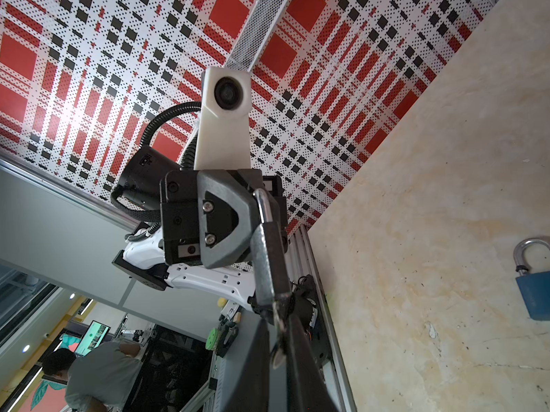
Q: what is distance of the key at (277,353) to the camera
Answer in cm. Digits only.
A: 7.8
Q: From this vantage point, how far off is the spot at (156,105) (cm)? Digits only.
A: 60.6
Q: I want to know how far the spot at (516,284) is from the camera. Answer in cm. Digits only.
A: 25.9
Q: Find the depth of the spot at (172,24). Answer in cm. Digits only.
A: 53.2
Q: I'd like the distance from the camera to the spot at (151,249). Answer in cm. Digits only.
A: 39.2
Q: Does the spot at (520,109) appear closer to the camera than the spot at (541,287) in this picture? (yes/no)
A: no
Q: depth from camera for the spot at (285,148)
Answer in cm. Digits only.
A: 67.5
